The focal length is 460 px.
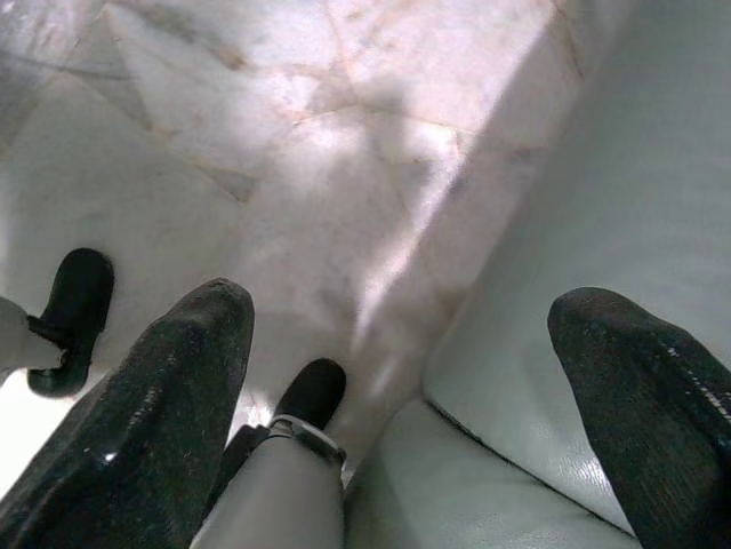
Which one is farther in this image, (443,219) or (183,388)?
(443,219)

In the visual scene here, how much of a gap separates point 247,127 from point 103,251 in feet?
0.872

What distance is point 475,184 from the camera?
2.363ft

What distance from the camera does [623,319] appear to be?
0.081 metres

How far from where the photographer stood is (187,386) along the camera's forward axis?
0.068 meters

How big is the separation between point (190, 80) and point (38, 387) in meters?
0.468

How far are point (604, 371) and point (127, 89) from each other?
0.749 meters

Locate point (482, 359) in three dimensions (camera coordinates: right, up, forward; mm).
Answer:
(78, -59, 309)

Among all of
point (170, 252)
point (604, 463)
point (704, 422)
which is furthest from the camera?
point (170, 252)

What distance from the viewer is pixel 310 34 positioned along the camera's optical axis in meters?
0.703

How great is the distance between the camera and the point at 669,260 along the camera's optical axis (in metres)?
0.262

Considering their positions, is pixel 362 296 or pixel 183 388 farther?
pixel 362 296

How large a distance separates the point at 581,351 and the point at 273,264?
60.8 cm

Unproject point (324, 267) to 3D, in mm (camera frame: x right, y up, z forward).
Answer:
(-57, 6, 681)

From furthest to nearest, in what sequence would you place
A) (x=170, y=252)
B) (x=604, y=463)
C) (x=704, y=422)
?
(x=170, y=252) → (x=604, y=463) → (x=704, y=422)

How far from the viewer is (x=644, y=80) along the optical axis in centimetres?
33.0

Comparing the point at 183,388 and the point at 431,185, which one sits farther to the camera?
the point at 431,185

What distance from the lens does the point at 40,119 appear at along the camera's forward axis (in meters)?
0.650

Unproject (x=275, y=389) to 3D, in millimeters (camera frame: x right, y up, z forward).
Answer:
(-125, -167, 660)

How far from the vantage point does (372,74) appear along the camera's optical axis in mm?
711

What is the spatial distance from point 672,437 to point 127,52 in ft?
2.595

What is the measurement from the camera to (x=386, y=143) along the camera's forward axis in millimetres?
706

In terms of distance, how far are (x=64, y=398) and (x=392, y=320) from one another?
1.504 feet
